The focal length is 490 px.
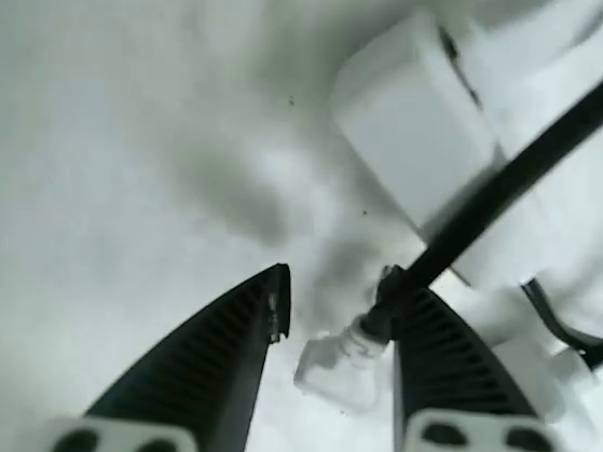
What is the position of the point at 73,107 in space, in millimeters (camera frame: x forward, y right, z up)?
(111, -51, 27)

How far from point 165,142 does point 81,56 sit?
25mm

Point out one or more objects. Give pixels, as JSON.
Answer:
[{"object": "small white plug", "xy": [336, 374]}]

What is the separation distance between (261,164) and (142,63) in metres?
0.033

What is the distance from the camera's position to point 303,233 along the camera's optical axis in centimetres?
12.4

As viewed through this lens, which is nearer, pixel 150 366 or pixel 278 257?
pixel 150 366

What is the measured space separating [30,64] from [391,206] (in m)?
0.087

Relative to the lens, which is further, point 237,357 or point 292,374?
point 292,374

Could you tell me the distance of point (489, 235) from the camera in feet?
0.299

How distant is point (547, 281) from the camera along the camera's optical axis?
0.412 ft

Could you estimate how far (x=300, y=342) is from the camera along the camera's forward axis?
0.145 metres

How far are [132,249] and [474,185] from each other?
9.0cm

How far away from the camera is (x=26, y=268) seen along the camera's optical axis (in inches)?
5.47

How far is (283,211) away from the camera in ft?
0.398

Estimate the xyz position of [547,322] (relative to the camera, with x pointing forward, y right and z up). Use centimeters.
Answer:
(12.6, 6.3, -2.4)

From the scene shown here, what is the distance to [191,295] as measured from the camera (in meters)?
0.139

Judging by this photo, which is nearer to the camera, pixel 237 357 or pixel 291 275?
pixel 237 357

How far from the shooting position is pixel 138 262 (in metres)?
0.134
